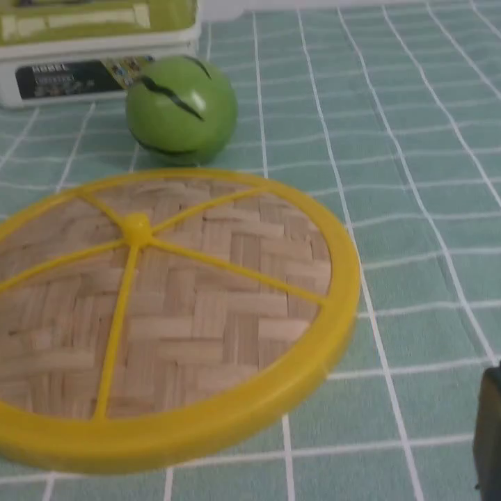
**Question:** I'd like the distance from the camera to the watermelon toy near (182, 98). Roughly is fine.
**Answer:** 0.41 metres

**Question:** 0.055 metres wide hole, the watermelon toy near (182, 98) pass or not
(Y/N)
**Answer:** N

